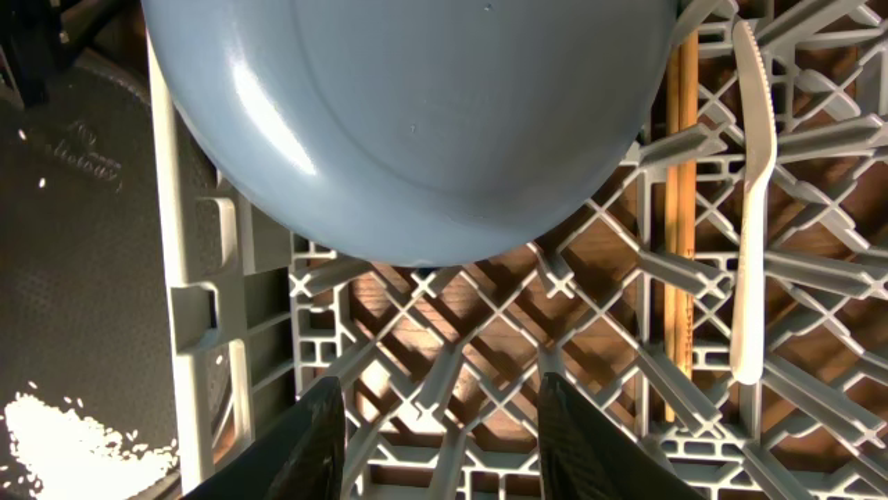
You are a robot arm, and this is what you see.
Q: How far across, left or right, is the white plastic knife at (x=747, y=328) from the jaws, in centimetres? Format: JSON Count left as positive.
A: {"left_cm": -14.7}
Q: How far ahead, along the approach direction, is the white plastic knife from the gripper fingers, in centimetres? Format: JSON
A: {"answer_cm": 10.8}
